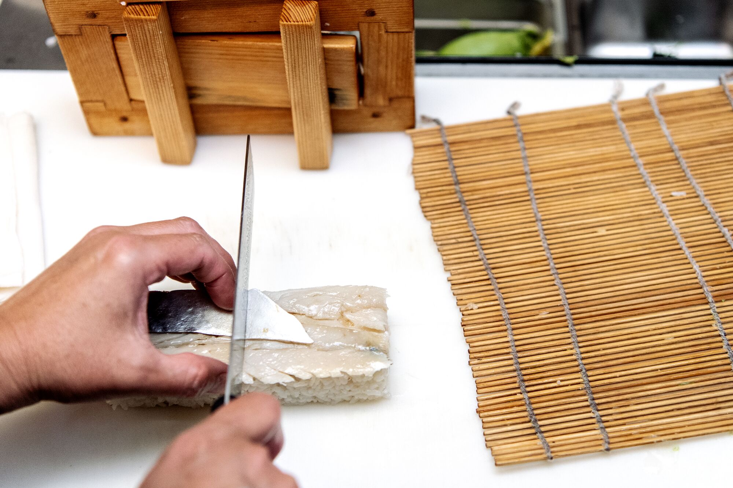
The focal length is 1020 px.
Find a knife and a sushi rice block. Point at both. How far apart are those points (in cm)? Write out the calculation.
Knife: at (240, 283), depth ≈ 64.1 cm
Sushi rice block: at (302, 365), depth ≈ 65.6 cm
Difference across the image ≈ 6.5 cm
Depth difference = 65.6 - 64.1 = 1.5 cm
Straight-line distance = √(difference across the image² + depth difference²) = √(6.5² + 1.5²) = 6.7 cm
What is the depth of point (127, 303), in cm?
61.0
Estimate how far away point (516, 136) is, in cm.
80.6
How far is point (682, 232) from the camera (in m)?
0.740
